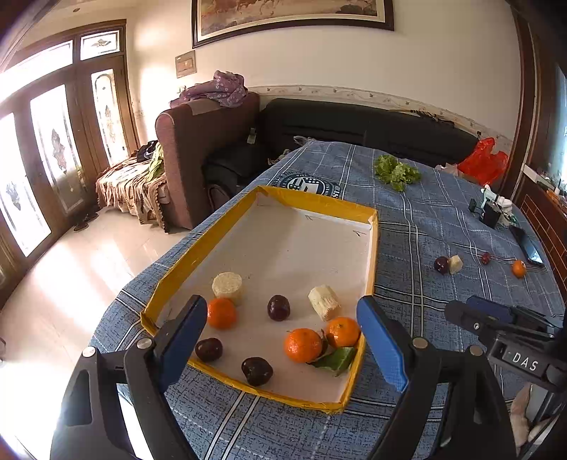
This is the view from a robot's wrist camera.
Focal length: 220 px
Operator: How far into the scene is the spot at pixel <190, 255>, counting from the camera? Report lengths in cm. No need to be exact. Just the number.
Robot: 27
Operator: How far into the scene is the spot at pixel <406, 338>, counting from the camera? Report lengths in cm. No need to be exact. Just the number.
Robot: 7
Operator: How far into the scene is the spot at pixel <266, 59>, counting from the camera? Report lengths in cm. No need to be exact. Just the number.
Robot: 144
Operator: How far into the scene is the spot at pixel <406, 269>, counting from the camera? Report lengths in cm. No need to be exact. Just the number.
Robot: 30
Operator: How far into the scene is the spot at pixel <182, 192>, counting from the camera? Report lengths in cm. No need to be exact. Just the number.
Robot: 132
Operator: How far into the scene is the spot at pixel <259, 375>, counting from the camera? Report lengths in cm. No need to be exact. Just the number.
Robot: 17
